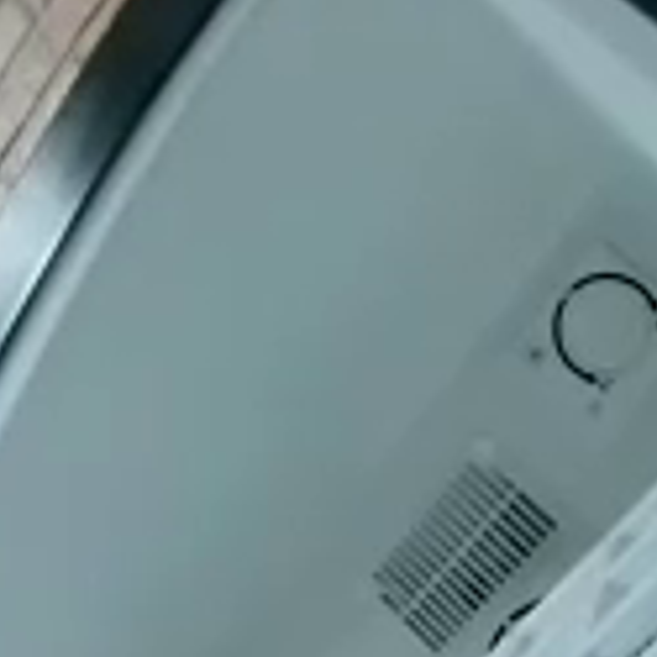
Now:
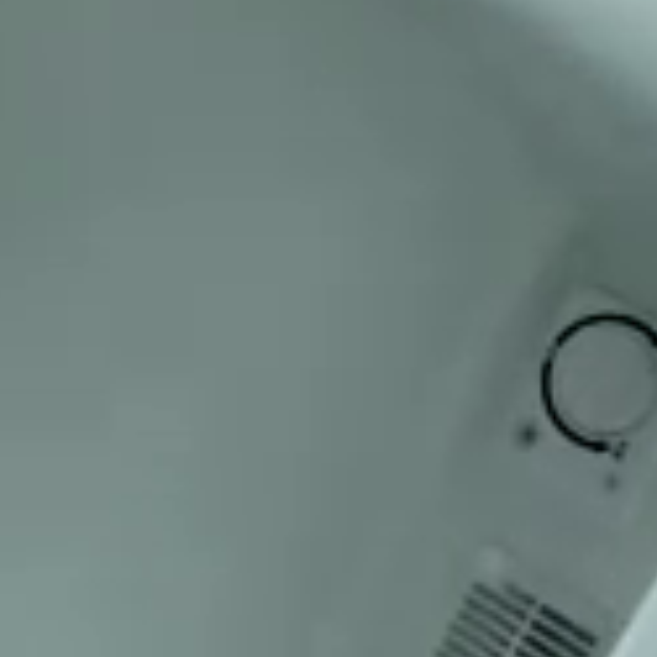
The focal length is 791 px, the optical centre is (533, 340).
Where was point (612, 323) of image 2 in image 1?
[619, 282]
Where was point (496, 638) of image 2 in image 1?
[477, 509]
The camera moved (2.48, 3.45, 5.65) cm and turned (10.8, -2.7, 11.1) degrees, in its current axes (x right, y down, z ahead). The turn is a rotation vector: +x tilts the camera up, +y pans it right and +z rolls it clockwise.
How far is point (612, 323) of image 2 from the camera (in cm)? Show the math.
Same point in image 1: (619, 282)
Lens distortion: small
Without the rotation = (619, 282) rotated by (-10.8, 2.7, -11.1) degrees = (659, 411)
Disparity in y = 411 - 323 = 88 px
Pixels from centre = 411 - 340 = 71 px
Depth = (focal length × move down - pixels from centre × move ahead) / disparity = (791 × 3.45 - 71 × 5.65) / 88 = (2728.95 - 401.15) / 88 = 2327.8 / 88 = 26.5 cm
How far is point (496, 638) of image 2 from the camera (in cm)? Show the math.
Same point in image 1: (477, 509)
Lens distortion: too large to triangulate
Depth ≈ 26.4 cm
